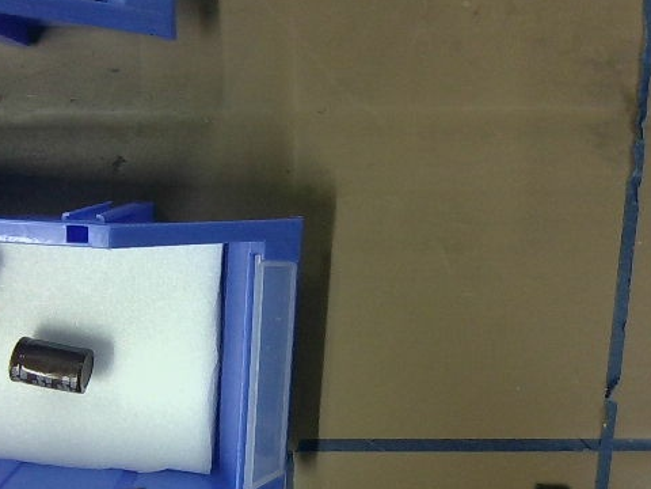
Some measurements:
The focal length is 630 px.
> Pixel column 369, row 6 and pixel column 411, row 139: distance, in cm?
My estimate is 8.9 cm.
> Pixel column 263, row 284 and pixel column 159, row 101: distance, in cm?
My estimate is 14.8 cm.
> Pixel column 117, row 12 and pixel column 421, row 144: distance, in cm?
My estimate is 20.6 cm.
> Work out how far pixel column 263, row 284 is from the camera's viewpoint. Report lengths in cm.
I'd say 36.9 cm.
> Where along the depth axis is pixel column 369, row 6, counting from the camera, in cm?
41.4 cm from the camera.
